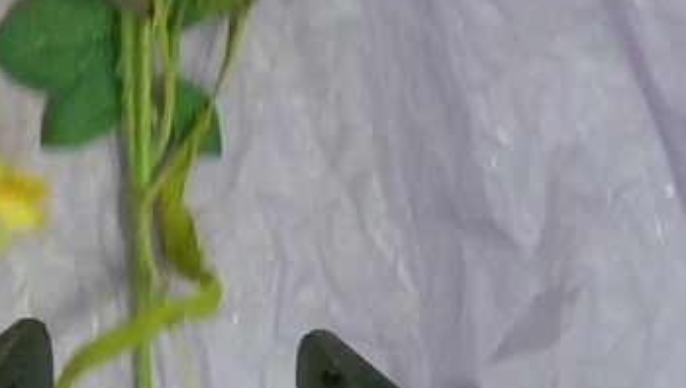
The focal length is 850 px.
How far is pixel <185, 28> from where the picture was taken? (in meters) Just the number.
0.266
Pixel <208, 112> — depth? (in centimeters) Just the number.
27.4
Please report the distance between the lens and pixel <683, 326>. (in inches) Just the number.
15.0
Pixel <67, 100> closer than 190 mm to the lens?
No.
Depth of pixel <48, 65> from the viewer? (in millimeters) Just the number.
242
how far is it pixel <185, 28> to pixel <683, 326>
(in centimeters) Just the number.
24.5
